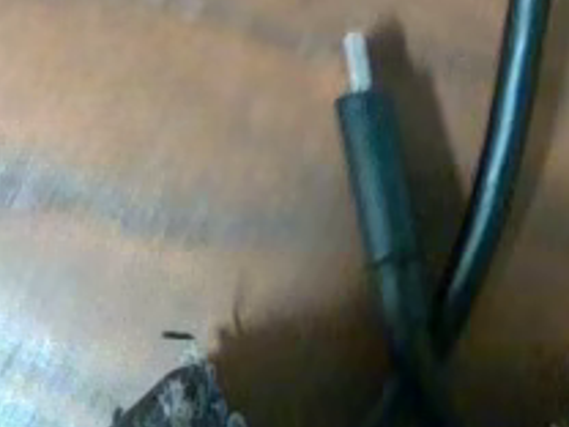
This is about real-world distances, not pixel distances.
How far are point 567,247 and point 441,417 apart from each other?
25mm

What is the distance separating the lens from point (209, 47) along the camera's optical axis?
10.4 centimetres

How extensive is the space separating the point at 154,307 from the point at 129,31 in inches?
1.26

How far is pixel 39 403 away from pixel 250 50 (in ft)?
0.15

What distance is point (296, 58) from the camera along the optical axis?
0.339 ft

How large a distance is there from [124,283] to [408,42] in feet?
0.14

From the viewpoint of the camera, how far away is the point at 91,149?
0.10 meters

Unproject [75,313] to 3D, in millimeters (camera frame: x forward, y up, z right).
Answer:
(104, -11, -23)

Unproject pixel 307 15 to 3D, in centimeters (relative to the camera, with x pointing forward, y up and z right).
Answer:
(10.4, 2.3, 0.3)

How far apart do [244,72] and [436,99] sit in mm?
23

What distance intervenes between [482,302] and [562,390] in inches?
0.53

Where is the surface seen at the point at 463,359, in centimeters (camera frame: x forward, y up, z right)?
(10.2, -1.7, 2.1)

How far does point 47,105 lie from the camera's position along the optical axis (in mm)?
105

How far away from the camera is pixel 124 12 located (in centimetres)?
10.5

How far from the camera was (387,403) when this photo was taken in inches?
3.40

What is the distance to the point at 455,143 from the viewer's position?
10.2 centimetres

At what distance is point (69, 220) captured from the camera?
104 mm

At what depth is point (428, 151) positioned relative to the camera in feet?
0.34
